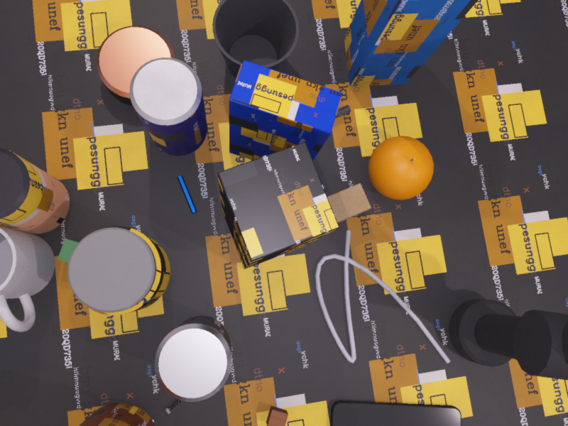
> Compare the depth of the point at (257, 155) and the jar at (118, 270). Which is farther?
point at (257, 155)
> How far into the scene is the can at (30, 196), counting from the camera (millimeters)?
452
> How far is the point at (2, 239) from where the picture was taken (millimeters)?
541
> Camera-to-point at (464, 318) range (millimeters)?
557
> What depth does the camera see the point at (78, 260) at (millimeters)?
458
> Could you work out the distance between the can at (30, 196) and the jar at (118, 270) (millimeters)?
102
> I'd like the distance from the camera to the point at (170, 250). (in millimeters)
567
